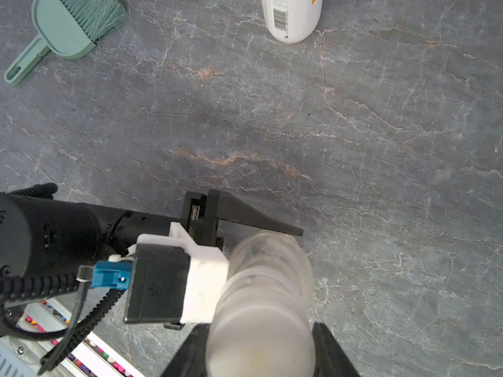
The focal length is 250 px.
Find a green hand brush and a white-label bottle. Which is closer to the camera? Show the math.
Green hand brush: at (74, 13), depth ≈ 34.0 cm
White-label bottle: at (291, 4), depth ≈ 24.1 cm
Depths: 24.1 < 34.0
Answer: white-label bottle
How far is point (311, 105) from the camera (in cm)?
29.7
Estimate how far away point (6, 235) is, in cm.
12.5
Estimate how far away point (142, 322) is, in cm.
11.8
